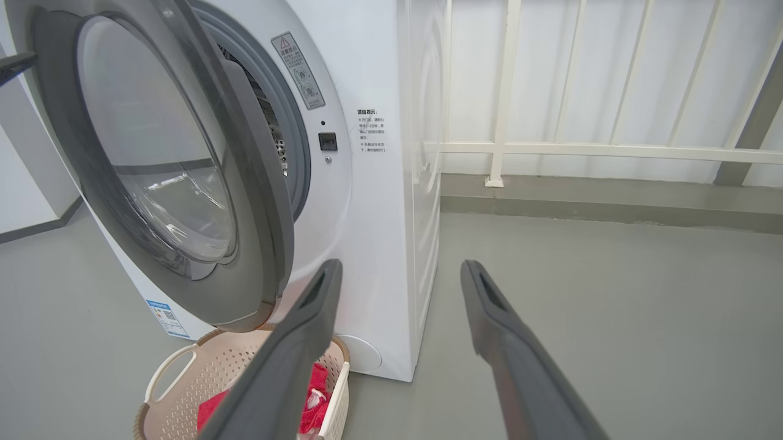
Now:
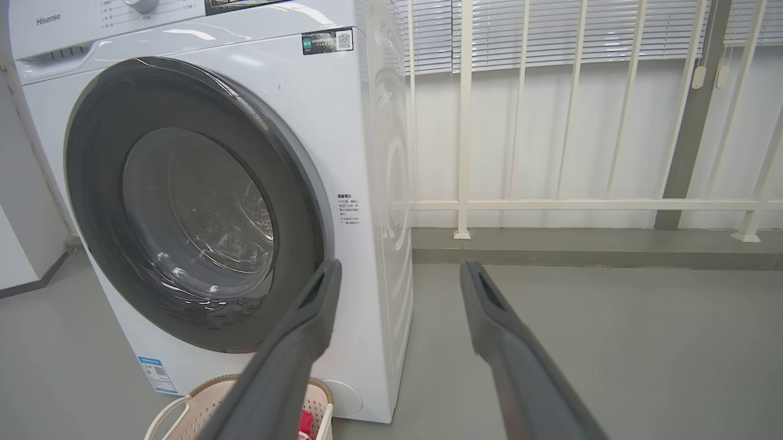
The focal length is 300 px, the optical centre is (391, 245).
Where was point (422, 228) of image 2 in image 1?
[451, 174]
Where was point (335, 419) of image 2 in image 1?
[352, 375]
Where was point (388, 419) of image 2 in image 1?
[408, 378]
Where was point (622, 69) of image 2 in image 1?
out of view
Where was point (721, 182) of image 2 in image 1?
out of view
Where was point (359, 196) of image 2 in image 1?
[387, 114]
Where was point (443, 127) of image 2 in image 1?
[482, 53]
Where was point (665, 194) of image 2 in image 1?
[739, 143]
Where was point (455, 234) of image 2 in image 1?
[487, 182]
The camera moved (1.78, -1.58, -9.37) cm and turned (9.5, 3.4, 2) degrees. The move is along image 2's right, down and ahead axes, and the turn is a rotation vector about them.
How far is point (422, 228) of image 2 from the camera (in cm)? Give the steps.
Same point in image 1: (451, 174)
Lens distortion: small
Without the rotation = (451, 174) rotated by (-9.5, -3.4, -2) degrees = (430, 224)
Parallax in x = 430 - 422 = 8 px, too small to triangulate
Depth ≈ 156.7 cm
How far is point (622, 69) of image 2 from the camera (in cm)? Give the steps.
Same point in image 1: out of view, so can't triangulate
Depth ≈ 110.7 cm
